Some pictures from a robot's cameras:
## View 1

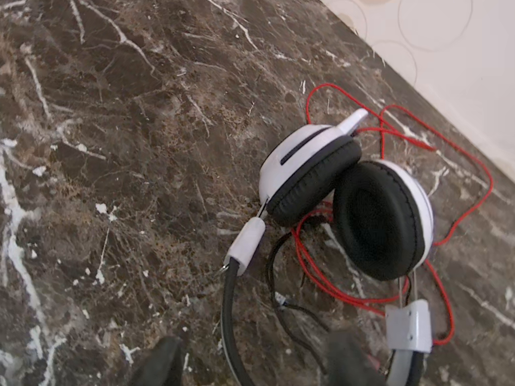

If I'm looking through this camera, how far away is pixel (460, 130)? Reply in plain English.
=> 20.2 inches, roughly.
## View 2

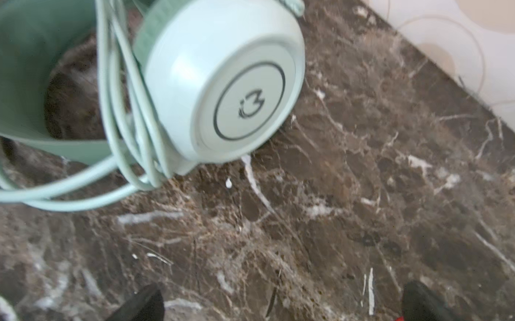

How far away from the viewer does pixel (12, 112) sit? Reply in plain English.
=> Maybe 6.9 inches.
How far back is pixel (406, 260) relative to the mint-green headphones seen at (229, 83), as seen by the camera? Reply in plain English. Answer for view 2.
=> Roughly 1.6 inches.
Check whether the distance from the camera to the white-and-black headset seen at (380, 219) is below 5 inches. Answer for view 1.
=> No.
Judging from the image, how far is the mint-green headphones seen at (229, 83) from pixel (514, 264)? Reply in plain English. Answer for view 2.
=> Close to 9.0 inches.
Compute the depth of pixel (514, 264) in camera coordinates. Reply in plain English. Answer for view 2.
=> Pixel (514, 264) sits about 6.3 inches away.
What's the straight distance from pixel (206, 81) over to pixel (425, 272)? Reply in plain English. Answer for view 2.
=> Straight line: 7.1 inches.
